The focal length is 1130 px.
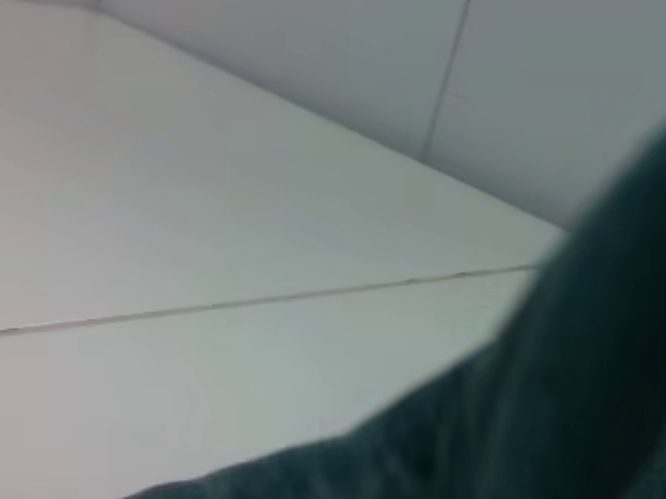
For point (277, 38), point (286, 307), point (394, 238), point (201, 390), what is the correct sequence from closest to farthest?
1. point (201, 390)
2. point (286, 307)
3. point (394, 238)
4. point (277, 38)

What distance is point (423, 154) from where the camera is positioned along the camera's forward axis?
84.8 cm

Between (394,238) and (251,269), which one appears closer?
(251,269)

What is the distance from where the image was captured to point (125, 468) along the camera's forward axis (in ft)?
1.106

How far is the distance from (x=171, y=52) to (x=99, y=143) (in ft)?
1.121

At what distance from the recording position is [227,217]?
0.596 m

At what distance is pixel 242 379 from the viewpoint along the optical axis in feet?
1.358

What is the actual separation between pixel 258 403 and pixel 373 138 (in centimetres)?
50.0

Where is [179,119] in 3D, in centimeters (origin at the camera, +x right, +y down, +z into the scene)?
(-10.4, -8.8, 77.7)

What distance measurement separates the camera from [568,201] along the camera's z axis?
774 mm

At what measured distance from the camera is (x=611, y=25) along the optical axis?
745mm

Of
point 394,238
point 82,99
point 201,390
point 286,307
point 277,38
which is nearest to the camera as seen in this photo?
point 201,390

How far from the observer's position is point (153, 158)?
671 mm

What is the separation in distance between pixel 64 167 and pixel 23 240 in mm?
119

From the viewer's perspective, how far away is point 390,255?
0.608m

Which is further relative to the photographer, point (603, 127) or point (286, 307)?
point (603, 127)

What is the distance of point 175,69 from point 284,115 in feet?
0.372

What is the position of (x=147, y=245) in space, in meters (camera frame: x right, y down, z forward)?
(-0.085, -0.002, 0.526)

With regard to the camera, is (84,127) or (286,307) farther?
(84,127)

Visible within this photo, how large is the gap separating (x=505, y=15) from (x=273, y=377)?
45.2cm

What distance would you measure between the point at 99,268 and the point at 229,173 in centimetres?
20.5

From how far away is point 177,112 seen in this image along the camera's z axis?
31.46 inches

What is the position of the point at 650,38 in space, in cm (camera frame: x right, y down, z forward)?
(20.4, -13.6, 72.9)
